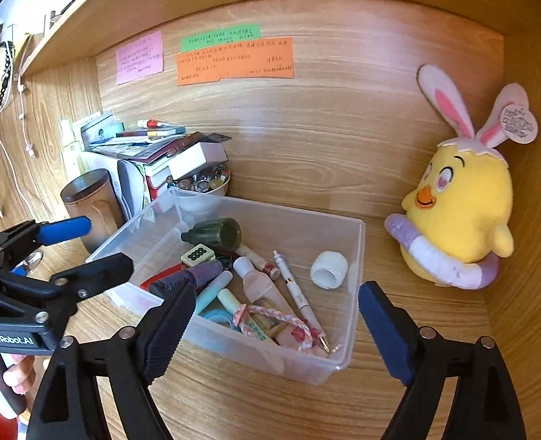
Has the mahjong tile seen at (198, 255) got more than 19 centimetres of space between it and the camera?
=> yes
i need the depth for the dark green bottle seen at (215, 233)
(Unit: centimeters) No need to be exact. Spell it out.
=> twenty-seven centimetres
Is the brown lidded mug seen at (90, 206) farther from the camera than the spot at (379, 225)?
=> no
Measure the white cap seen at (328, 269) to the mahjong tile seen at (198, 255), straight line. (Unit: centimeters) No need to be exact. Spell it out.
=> fifteen centimetres
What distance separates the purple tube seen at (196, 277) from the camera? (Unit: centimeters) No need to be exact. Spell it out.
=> twenty-three centimetres
